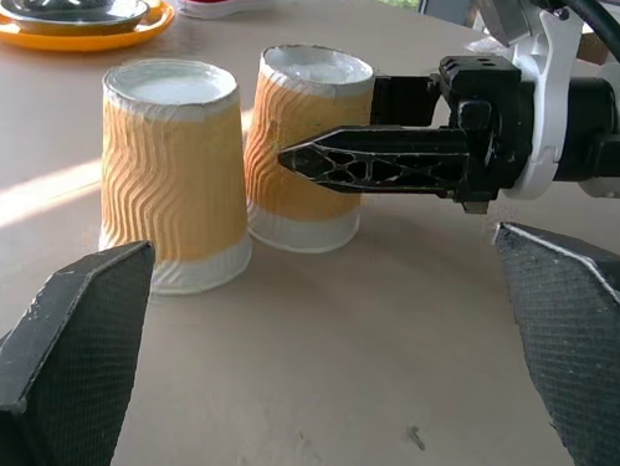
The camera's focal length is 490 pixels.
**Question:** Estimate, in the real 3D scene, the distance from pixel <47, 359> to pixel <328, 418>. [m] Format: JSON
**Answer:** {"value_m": 0.149}

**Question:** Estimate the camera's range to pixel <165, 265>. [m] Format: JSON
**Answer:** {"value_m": 0.223}

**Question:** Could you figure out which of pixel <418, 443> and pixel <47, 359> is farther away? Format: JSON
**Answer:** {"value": "pixel <418, 443>"}

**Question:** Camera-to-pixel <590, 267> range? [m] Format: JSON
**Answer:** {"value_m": 0.076}

